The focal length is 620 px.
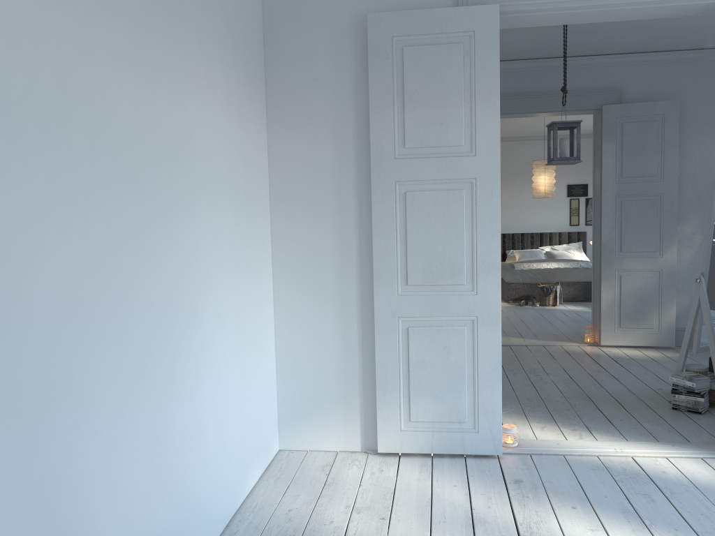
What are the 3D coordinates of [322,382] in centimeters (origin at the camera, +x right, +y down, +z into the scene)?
(-20, 57, 346)

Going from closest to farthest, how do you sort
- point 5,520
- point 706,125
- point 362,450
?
point 5,520
point 362,450
point 706,125

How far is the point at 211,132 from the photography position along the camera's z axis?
254 centimetres

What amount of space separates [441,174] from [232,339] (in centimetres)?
136

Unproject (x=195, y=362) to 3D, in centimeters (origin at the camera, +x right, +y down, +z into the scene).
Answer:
(-61, 31, 233)

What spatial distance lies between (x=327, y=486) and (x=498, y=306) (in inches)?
49.5

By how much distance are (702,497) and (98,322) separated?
2.65 meters

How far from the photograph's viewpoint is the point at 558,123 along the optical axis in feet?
15.7

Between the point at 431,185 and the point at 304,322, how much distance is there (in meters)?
1.02

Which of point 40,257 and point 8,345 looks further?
point 40,257

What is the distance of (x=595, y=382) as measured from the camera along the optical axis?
4813 mm

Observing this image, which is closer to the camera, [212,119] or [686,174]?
[212,119]

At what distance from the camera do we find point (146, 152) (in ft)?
6.43

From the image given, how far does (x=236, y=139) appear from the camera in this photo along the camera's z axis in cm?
285

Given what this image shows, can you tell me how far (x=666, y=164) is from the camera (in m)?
5.82

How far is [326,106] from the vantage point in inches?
131

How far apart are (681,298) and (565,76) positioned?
8.68 ft

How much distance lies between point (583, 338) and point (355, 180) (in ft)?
14.0

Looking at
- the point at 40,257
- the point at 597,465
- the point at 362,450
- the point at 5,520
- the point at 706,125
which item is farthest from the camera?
the point at 706,125

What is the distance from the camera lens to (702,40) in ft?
18.0

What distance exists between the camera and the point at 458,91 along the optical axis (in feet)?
10.4

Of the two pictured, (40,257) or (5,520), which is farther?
(40,257)

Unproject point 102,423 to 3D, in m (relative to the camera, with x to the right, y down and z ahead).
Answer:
(-0.69, 0.39, 1.68)
